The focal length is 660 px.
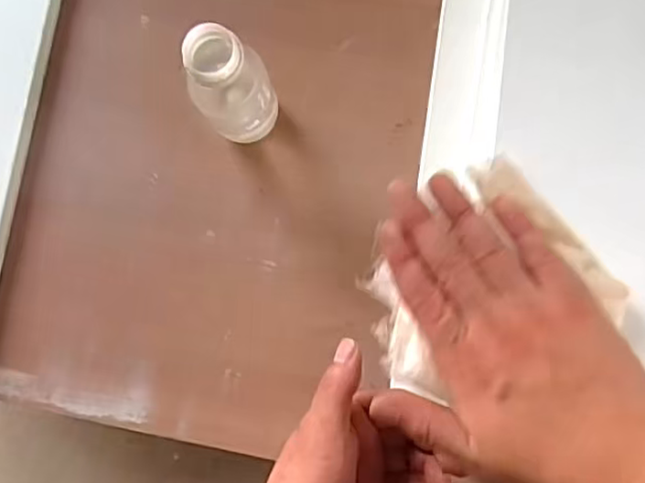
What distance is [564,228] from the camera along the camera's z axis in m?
0.364

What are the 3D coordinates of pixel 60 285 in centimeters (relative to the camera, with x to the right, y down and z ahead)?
(-23.7, 4.0, 59.4)

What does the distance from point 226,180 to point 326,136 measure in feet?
0.317

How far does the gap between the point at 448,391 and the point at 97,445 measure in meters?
1.190

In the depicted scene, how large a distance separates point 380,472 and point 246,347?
0.202 meters

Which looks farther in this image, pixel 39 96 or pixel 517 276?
pixel 39 96

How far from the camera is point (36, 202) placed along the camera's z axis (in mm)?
600

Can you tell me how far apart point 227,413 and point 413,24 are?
14.81 inches

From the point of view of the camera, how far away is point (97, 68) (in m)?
0.601

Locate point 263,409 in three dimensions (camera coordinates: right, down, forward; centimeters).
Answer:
(-5.1, 14.6, 57.4)

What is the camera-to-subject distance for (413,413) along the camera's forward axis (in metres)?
0.339

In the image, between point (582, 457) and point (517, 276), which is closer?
point (582, 457)

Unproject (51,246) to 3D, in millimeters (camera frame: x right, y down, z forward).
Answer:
(-246, 5, 597)

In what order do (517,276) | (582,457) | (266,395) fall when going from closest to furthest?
(582,457) < (517,276) < (266,395)

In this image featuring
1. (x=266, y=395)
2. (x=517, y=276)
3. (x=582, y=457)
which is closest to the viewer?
(x=582, y=457)

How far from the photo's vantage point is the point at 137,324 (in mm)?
588

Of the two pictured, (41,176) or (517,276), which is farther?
(41,176)

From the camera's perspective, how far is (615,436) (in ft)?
1.009

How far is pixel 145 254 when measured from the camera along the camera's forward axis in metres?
0.592

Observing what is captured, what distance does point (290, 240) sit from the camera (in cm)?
58.5

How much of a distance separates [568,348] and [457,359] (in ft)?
0.176

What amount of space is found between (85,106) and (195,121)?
4.12 inches

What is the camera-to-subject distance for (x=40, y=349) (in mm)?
596
